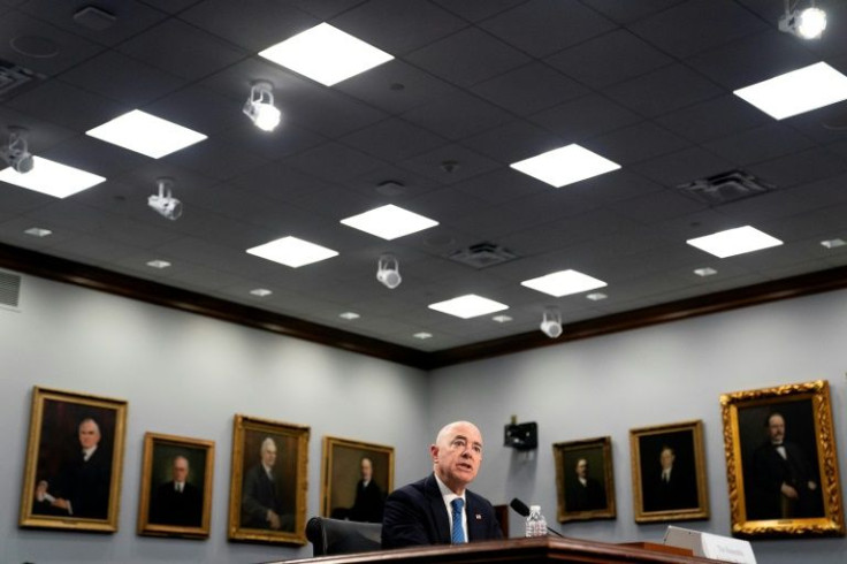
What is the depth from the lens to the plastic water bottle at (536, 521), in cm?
510.2
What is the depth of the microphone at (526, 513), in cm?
580.9
